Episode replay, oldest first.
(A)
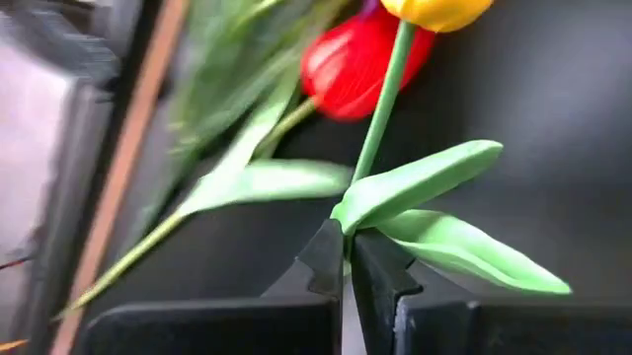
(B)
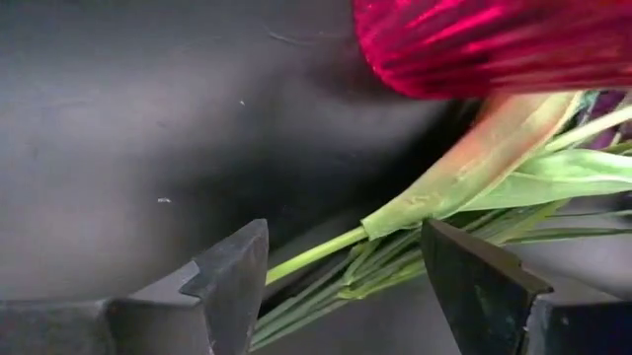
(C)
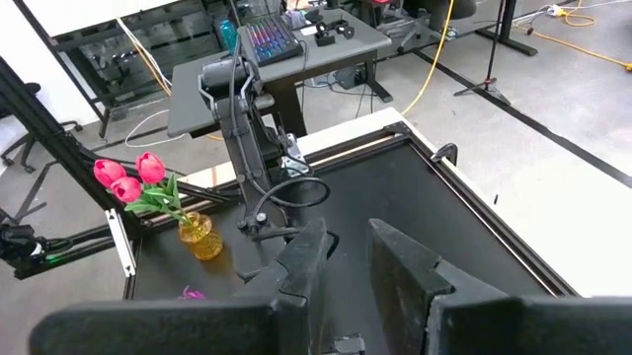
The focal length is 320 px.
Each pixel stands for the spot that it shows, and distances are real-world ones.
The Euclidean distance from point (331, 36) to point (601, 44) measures 297 cm.
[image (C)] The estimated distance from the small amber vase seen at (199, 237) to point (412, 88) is 249 cm.
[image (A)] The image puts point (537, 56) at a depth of 11 cm.
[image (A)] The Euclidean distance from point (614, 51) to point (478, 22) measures 4 cm.
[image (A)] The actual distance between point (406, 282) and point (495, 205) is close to 8 cm.
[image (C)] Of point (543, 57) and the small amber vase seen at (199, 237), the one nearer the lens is the small amber vase seen at (199, 237).
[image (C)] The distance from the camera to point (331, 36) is 110 cm.
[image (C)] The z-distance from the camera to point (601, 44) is 274 cm.
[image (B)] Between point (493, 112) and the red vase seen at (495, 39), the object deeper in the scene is point (493, 112).
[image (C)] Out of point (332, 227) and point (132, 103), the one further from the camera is point (132, 103).
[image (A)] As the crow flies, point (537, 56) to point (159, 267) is 24 cm.
